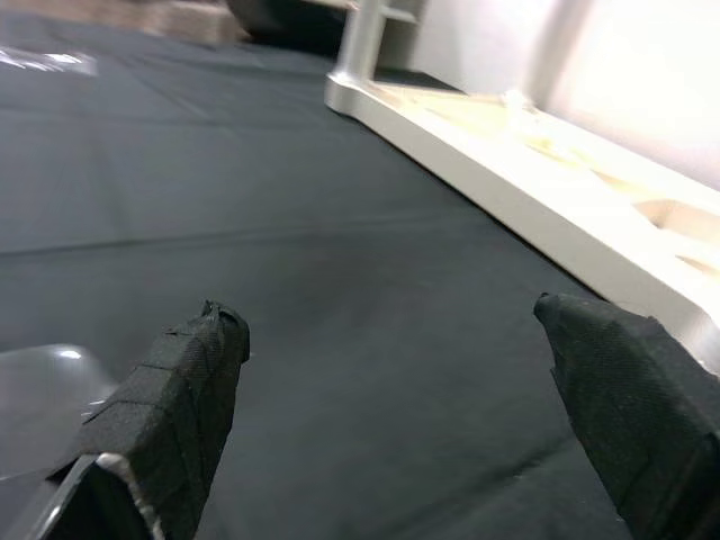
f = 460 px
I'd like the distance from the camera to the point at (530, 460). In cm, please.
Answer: Close to 22 centimeters.
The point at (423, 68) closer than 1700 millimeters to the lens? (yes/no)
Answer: Yes
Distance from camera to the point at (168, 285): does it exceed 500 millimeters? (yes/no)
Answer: No
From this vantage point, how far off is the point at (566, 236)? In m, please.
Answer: About 0.38 meters from the camera.
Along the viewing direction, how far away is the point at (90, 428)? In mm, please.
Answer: Depth: 61 millimeters.
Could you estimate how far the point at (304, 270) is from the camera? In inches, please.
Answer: Roughly 12 inches from the viewpoint.
